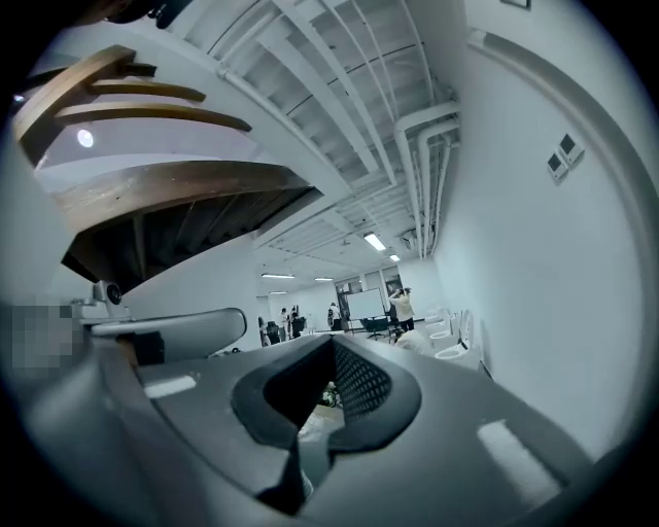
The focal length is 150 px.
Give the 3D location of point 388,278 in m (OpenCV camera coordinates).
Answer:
(1.506, 0.528, 4.171)

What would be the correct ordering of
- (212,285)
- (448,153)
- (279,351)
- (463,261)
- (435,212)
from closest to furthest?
(279,351)
(448,153)
(212,285)
(463,261)
(435,212)

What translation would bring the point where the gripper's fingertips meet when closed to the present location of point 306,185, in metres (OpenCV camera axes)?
(-0.241, -0.699, 1.165)

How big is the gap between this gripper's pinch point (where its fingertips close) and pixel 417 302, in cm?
458.2

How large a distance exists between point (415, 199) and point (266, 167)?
154.1 cm

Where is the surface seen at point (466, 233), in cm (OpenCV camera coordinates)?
(149.3, -29.8, 142.9)

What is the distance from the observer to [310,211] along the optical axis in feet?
5.733

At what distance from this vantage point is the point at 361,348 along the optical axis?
0.085 m

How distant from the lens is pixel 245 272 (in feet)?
6.108

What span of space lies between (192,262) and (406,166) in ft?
7.280

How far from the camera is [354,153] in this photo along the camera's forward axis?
133.5cm

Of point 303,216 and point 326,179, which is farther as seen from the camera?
point 303,216

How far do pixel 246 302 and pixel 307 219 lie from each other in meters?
1.285

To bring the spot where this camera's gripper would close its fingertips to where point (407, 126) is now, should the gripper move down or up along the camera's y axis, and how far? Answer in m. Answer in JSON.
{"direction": "up", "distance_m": 0.907}

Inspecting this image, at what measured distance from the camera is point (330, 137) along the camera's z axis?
44.24 inches

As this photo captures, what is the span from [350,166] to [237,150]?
3.523ft

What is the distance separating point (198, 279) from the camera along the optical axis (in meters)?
1.290

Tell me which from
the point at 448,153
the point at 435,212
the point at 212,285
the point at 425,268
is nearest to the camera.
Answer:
the point at 448,153

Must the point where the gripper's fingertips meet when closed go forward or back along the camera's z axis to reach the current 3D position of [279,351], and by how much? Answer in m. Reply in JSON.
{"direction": "back", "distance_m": 0.029}

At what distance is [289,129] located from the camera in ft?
2.611

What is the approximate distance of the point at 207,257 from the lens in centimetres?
143.9

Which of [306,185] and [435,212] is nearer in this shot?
[306,185]

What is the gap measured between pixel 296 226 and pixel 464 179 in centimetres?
196.9

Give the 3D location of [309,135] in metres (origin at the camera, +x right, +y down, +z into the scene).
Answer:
(-0.208, -1.025, 1.071)

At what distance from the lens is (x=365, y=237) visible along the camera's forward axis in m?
2.563

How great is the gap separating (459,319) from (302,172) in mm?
3050

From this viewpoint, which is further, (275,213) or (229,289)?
(275,213)
